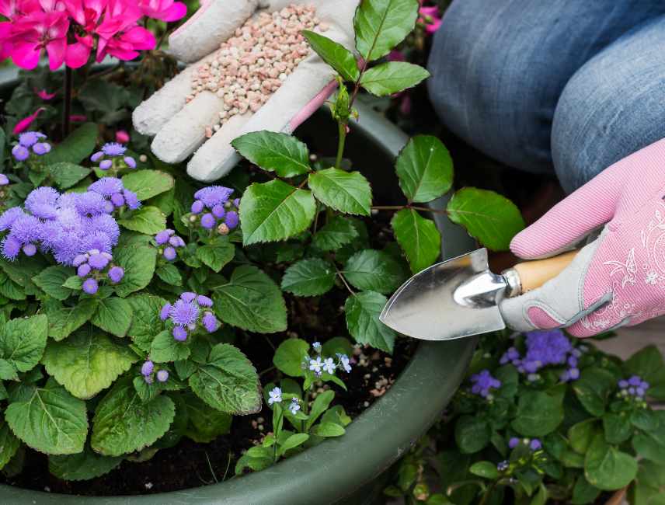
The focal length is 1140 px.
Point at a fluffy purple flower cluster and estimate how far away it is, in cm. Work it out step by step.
Location: (545, 354)
Edges: (503, 353), (580, 355)
Apparent size = sqrt((580 - 503)^2 + (355 - 353)^2) = 77 px
Physical size ≈ 7.8 cm
Distance = focal length * physical size / apparent size = 1140 * 7.8 / 77 = 115.5 cm
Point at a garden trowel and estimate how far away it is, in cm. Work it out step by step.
Location: (463, 295)
Edges: (381, 320), (576, 253)
Apparent size = sqrt((576 - 381)^2 + (320 - 253)^2) = 206 px
Physical size ≈ 17.1 cm
Distance = focal length * physical size / apparent size = 1140 * 17.1 / 206 = 94.6 cm
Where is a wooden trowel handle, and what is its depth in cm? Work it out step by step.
Location: (540, 270)
Edges: (511, 294), (579, 251)
Apparent size = sqrt((579 - 511)^2 + (294 - 251)^2) = 80 px
Physical size ≈ 6.6 cm
Distance = focal length * physical size / apparent size = 1140 * 6.6 / 80 = 94.0 cm
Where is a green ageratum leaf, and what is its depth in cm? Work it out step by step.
Location: (88, 361)
Edges: (44, 365), (137, 356)
Apparent size = sqrt((137 - 44)^2 + (365 - 356)^2) = 93 px
Physical size ≈ 7.3 cm
Distance = focal length * physical size / apparent size = 1140 * 7.3 / 93 = 89.5 cm
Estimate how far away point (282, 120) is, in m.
0.964
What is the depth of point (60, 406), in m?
0.880
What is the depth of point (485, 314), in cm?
94.5
